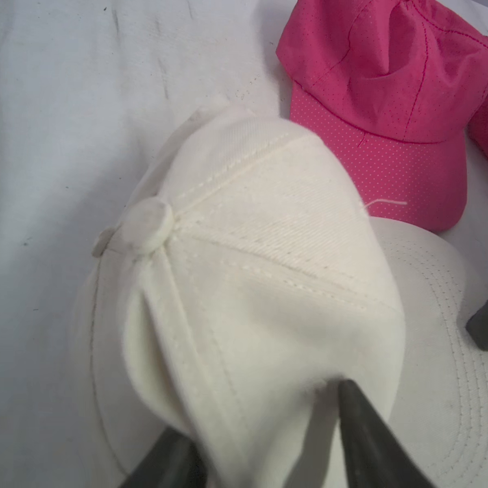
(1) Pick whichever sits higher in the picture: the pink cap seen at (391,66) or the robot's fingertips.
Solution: the pink cap seen at (391,66)
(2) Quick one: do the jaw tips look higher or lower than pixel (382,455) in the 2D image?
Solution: higher
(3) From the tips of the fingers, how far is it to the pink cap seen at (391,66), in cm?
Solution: 24.7
